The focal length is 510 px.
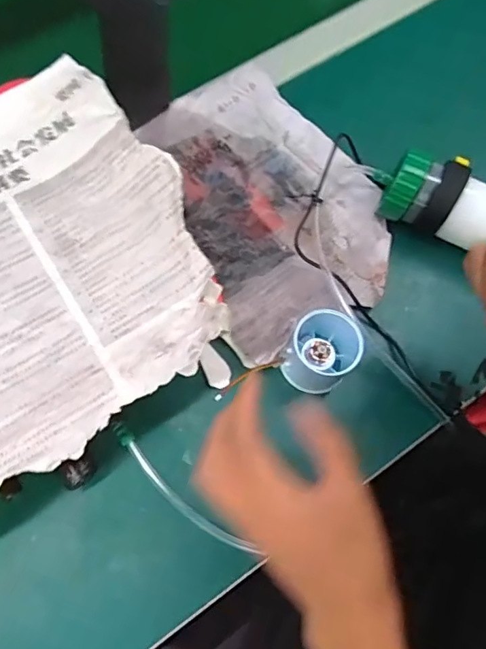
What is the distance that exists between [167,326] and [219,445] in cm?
8.3

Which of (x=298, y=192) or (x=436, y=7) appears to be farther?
(x=436, y=7)

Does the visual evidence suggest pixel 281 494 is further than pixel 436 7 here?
No

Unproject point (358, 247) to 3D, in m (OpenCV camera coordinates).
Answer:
(0.099, -0.068, 0.466)

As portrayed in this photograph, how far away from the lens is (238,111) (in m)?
0.50

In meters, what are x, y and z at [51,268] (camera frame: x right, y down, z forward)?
(-0.135, -0.038, 0.341)

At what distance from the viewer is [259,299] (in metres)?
0.43

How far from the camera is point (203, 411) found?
1.320 feet

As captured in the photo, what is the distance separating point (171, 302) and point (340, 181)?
0.779ft

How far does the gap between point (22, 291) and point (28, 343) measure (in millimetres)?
39

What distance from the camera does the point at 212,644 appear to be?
502 millimetres

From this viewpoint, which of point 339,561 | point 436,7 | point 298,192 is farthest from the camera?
point 436,7

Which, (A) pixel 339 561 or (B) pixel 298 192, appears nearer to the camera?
(A) pixel 339 561

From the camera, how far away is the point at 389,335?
44.1 cm

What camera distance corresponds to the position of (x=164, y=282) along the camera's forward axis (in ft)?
1.11

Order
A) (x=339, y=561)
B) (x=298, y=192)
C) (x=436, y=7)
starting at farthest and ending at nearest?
(x=436, y=7) > (x=298, y=192) > (x=339, y=561)

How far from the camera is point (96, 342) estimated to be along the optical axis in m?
0.32

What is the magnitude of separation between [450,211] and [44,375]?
0.36 m

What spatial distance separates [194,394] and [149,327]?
0.10 m

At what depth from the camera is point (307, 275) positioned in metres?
0.44

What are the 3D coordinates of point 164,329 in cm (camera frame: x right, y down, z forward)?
(-5.4, 0.4, 32.5)

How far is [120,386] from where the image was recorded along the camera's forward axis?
30.7 cm

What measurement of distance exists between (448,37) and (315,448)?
554mm
